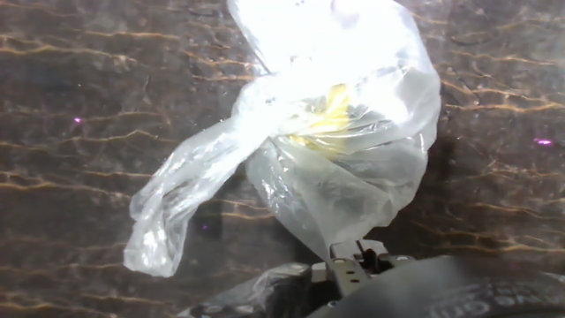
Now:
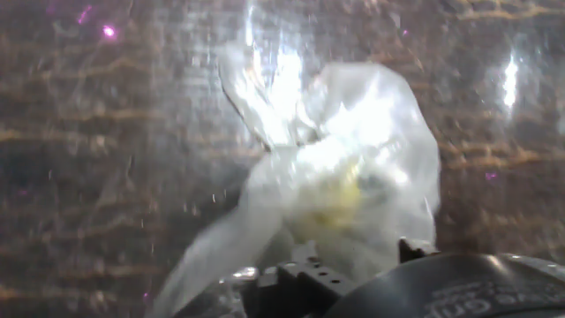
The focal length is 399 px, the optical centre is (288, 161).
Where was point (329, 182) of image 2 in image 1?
[315, 105]
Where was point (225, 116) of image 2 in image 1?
[234, 40]
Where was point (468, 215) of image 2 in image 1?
[474, 161]
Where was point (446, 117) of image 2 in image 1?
[463, 55]
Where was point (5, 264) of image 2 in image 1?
[41, 161]
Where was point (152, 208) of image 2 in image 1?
[166, 123]
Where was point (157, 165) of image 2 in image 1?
[171, 84]
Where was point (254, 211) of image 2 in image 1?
[239, 126]
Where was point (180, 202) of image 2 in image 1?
[190, 121]
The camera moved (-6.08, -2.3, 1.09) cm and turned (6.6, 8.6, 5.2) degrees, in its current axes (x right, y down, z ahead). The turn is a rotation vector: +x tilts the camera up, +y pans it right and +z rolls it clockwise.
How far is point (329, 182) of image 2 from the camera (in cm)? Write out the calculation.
Same point in image 1: (315, 105)
Lens distortion: small
Corrected for the turn = (315, 105) rotated by (-6.6, -8.6, -5.2) degrees = (252, 152)
Parallax in x = 252 − 329 = -77 px
Pixels from centre = 252 − 288 = -36 px
Depth = (focal length × move right − pixels from centre × move ahead) ÷ parallax = (399 × (-6.08) − (-36) × 1.09) ÷ (-77) = (-2425.92 − (-39.24)) ÷ (-77) = -2386.68 ÷ (-77) = 31.0 cm
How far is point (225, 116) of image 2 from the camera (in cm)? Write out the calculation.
Same point in image 1: (234, 40)
Lens distortion: small
Corrected for the turn = (234, 40) rotated by (-6.6, -8.6, -5.2) degrees = (165, 94)
Parallax in x = 165 − 225 = -60 px
Pixels from centre = 165 − 288 = -123 px
Depth = (focal length × move right − pixels from centre × move ahead) ÷ parallax = (399 × (-6.08) − (-123) × 1.09) ÷ (-60) = (-2425.92 − (-134.07)) ÷ (-60) = -2291.85 ÷ (-60) = 38.2 cm
